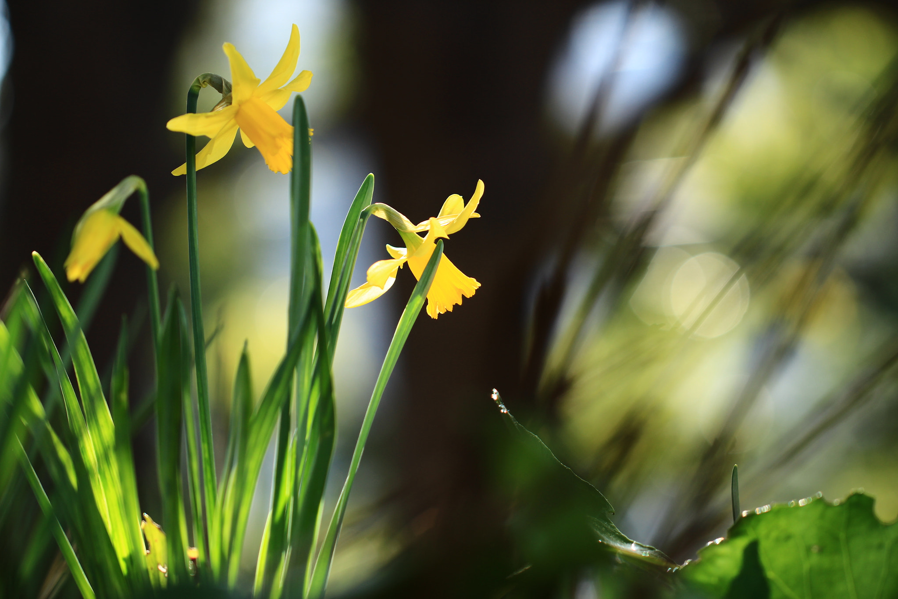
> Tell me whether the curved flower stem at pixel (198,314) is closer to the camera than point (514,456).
No
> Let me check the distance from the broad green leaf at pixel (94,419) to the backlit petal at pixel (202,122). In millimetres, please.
100mm
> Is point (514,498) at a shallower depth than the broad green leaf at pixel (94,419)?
Yes
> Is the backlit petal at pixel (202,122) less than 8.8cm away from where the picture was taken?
No
